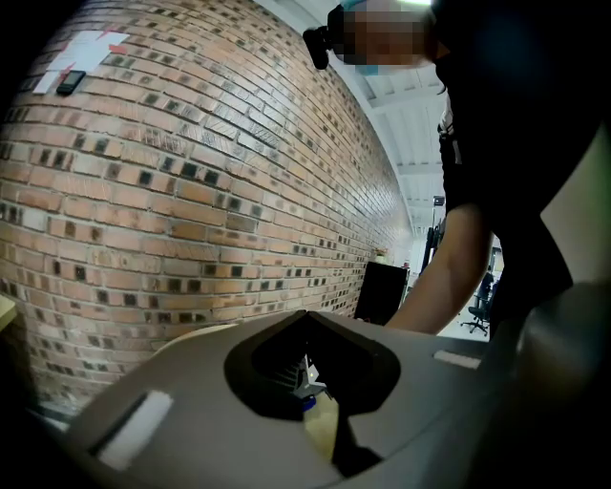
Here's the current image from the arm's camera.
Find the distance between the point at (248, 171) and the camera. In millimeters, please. 490mm.
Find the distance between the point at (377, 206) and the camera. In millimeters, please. 1561mm.
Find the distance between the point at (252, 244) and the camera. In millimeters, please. 548mm.
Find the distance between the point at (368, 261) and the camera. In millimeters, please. 1587mm.
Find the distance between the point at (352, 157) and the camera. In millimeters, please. 1014mm.
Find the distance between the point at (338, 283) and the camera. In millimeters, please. 1117mm.
